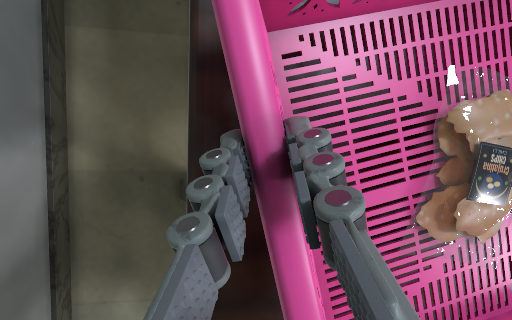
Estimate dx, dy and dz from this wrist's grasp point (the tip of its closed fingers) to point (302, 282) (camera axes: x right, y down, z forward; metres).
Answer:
(0.017, 0.061, 0.003)

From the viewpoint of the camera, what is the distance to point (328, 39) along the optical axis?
0.20m

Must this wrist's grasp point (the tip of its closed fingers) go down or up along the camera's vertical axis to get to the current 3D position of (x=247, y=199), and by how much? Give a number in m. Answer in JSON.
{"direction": "down", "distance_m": 0.018}

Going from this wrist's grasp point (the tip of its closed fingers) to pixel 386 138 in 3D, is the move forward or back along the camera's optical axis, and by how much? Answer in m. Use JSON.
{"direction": "forward", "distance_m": 0.062}

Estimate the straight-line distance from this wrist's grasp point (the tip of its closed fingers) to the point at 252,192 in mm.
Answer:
114

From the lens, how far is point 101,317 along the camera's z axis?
3.281 feet

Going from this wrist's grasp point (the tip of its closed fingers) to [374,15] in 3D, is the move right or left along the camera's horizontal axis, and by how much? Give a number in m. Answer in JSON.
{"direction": "right", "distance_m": 0.071}

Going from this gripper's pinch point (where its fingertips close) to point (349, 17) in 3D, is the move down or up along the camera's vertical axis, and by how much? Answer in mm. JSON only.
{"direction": "up", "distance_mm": 91}

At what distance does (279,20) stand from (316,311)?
0.529 feet

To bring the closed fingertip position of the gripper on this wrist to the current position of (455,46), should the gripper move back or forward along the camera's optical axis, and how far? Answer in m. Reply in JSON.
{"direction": "forward", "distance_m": 0.064}

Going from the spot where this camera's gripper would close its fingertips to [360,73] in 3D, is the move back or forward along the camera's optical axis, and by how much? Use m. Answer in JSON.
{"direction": "forward", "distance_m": 0.053}

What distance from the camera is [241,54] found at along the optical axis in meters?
0.14

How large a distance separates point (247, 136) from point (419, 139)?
0.14 metres

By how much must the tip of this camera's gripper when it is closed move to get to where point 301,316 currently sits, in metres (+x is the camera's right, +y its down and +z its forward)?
(0.017, 0.079, 0.005)

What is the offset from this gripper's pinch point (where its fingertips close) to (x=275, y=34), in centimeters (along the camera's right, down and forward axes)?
(0.6, -7.7, 4.1)

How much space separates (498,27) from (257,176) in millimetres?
211

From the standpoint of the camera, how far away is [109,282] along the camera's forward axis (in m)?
0.99

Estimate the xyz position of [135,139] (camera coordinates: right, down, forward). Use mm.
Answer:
(-375, -64, 960)

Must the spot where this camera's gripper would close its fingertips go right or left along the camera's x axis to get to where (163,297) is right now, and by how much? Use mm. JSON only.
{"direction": "left", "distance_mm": 29}

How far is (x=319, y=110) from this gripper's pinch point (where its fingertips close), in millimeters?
70
